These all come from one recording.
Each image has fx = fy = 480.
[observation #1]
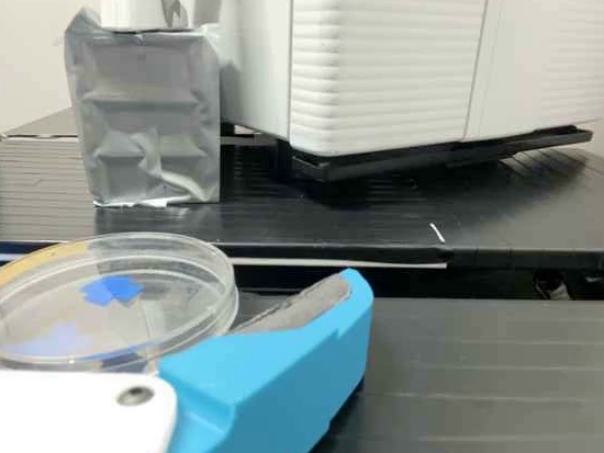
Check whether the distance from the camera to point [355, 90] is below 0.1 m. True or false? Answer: False
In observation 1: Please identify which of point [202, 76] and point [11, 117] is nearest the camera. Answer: Point [202, 76]
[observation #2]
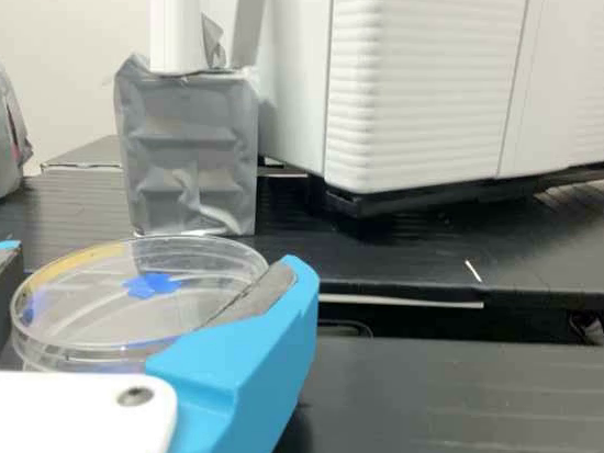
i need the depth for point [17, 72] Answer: 0.840 m
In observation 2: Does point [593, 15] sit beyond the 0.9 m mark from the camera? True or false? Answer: False
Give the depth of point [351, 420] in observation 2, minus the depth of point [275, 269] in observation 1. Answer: -0.111 m
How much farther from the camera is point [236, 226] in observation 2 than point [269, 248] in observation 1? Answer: 0.068 m
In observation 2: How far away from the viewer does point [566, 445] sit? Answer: 0.160 m
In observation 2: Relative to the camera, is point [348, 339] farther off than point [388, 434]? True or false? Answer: True
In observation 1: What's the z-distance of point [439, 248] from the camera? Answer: 0.273 m
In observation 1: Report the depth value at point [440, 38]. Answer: 0.314 m
